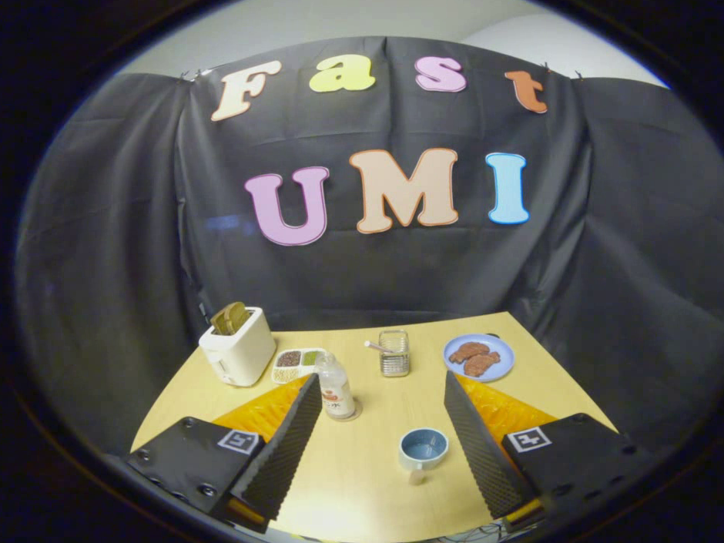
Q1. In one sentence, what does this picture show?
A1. A fisheye view shows a two-fingered gripper facing a light wooden table set with a toaster, a bottle, a cup and some food, in front of a black curtain with colourful letters.

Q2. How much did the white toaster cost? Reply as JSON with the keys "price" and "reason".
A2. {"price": null, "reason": "The photo doesn't show what the toaster cost, so I can't tell."}

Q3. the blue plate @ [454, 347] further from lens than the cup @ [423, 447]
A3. Yes

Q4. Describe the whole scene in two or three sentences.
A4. A light wooden table holds a white toaster with bread in it, a sectioned white tray, a bottle, a small metal basket, a blue cup and a blue plate of brown food. Behind it hangs a black curtain decorated with colourful letters spelling "Fast UMI". The two dark jaws of a gripper, with orange parts and square markers, reach in from the bottom of the view.

